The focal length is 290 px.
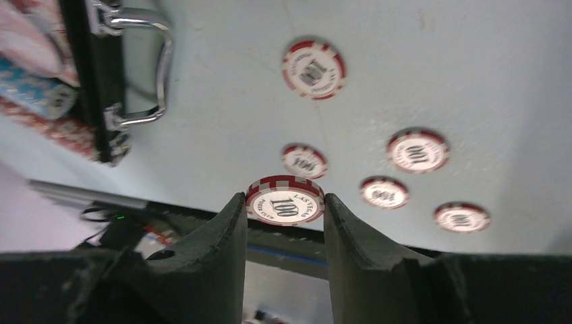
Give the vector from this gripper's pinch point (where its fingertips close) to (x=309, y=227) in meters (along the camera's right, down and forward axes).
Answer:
(0.026, 0.059, 0.196)

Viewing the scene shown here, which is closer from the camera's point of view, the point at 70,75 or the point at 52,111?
the point at 70,75

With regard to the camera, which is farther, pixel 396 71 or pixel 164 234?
pixel 164 234

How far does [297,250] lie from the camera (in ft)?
1.321

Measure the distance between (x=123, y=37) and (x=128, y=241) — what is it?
0.396 metres

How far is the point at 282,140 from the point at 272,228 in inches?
6.87

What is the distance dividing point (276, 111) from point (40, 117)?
0.745 feet

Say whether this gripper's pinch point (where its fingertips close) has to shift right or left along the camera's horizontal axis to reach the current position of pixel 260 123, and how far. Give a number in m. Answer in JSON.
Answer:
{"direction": "left", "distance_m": 0.022}

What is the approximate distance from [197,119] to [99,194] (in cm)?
38.6

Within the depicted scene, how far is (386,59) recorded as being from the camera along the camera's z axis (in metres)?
0.160

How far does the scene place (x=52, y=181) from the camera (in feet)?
1.834

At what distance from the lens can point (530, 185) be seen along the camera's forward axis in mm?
192

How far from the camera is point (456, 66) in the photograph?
0.150 meters

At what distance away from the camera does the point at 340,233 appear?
0.090m

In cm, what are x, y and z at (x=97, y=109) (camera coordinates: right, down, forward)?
(-15.0, -4.2, 22.6)

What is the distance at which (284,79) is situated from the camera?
19.3 centimetres

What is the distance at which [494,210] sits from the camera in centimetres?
22.0

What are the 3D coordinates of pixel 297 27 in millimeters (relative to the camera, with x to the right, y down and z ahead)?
(5, -76, 163)

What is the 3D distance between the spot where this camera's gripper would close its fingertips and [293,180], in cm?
2.2

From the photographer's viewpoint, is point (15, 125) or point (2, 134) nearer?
point (15, 125)

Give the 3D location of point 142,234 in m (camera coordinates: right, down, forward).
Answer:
(-0.262, 0.129, 0.518)

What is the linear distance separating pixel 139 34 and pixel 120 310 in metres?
0.216

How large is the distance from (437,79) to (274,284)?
0.511m

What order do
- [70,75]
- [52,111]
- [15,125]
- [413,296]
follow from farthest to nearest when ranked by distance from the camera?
1. [15,125]
2. [52,111]
3. [70,75]
4. [413,296]

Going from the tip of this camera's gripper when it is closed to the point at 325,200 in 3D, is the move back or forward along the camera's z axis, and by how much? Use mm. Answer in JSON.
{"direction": "back", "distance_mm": 20}

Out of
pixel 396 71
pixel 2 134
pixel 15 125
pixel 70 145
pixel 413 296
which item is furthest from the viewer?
pixel 2 134

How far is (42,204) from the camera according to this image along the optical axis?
67.1 centimetres
